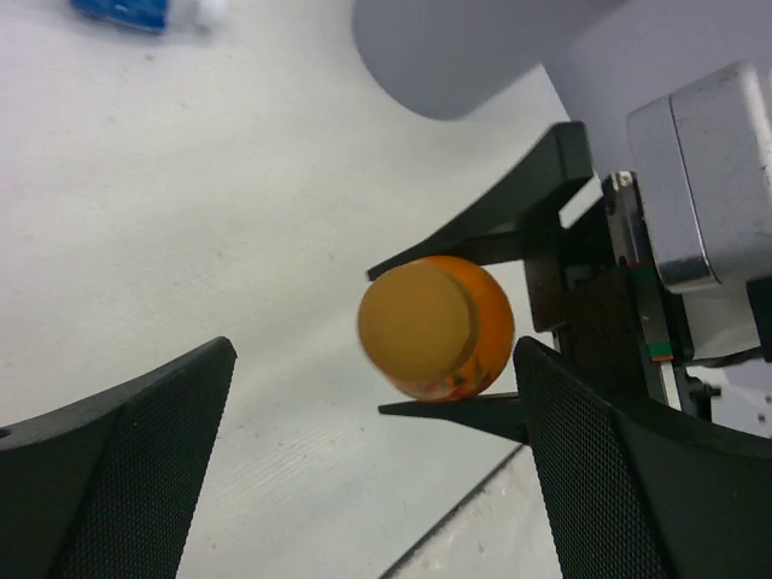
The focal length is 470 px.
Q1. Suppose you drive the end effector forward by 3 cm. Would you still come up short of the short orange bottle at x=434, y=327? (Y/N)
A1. N

